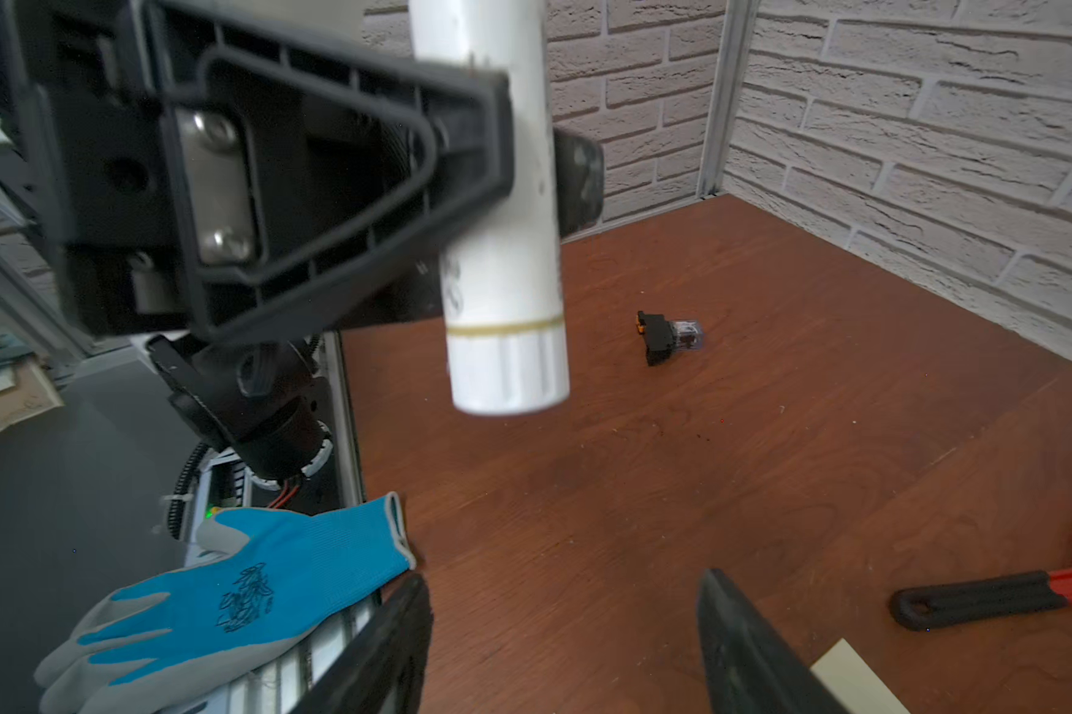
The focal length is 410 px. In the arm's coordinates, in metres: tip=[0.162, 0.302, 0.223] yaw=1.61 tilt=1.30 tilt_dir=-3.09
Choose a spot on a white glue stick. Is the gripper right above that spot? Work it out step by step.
White glue stick: at (498, 266)
Going straight down, the gripper lands: below the image
Error right in the image ≈ -0.007 m
Error up in the image ≈ 0.029 m
Image right, in the arm's axes = (cos(yaw), sin(yaw)) = (cos(1.61), sin(1.61)) = (-0.039, 0.999)
Image up, in the arm's axes = (-sin(yaw), cos(yaw)) = (-0.999, -0.039)
Move = error right · image right + error up · image up = -0.007 · (-0.039, 0.999) + 0.029 · (-0.999, -0.039) = (-0.029, -0.008) m
New position = tip + move = (0.162, 0.302) + (-0.029, -0.008) = (0.133, 0.294) m
Length of the move = √((-0.029)² + (-0.008)²) = 0.030 m
Lined up (within 0.02 m)? 0.030 ≥ 0.02, so no
